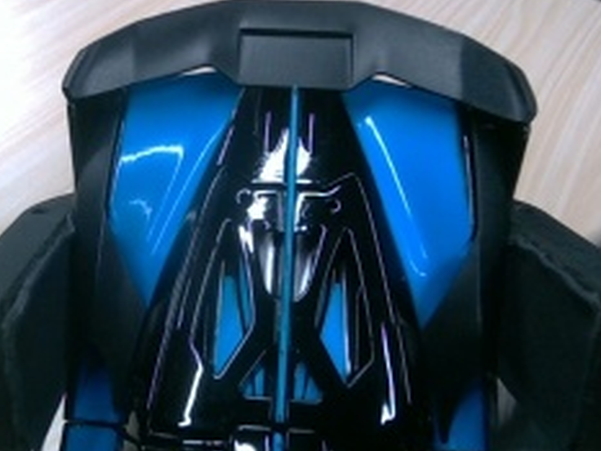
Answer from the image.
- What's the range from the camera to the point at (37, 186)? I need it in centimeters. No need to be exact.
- About 23cm.
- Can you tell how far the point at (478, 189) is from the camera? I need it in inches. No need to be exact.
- It's roughly 3in from the lens.
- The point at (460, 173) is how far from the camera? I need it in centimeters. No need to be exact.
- The camera is 8cm from the point at (460, 173).
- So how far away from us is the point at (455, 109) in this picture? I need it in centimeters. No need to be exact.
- I'd say 8cm.
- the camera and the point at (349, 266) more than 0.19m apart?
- No
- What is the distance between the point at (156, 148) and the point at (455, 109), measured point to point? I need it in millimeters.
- 43mm or so.
